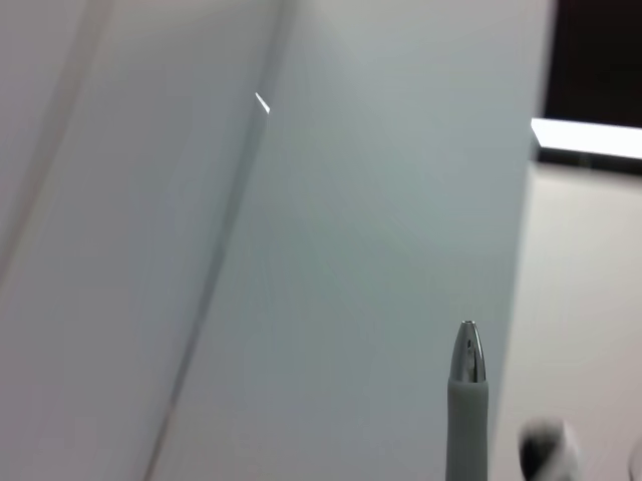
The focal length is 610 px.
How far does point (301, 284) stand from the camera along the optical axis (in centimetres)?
81.0

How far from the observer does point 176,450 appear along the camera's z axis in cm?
75.2

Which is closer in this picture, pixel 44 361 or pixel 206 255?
pixel 44 361

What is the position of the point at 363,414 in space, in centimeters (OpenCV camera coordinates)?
(5.9, 20.7, 73.8)

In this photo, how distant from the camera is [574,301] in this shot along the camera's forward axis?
258.1 centimetres

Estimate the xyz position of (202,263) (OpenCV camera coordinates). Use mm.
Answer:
(-139, 25, 758)

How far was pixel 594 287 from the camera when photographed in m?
2.60

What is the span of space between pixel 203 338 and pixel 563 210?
2338mm

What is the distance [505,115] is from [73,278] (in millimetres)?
616

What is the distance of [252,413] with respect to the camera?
756 millimetres

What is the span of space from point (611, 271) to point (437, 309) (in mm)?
2143

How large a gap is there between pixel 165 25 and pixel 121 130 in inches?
4.53

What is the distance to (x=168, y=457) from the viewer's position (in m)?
0.75

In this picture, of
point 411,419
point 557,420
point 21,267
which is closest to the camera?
point 21,267

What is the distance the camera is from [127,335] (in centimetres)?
61.5

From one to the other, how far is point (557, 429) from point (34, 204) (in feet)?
7.86

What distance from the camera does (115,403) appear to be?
0.62m

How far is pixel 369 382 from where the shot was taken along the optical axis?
75.1 cm

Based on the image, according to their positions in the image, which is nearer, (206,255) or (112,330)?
(112,330)

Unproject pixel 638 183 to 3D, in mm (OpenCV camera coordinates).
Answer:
(1445, -263, 2753)

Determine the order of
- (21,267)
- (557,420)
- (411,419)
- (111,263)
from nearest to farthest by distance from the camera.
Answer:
(21,267), (111,263), (411,419), (557,420)

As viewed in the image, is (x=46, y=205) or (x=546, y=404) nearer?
(x=46, y=205)

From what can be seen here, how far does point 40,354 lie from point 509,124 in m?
0.66
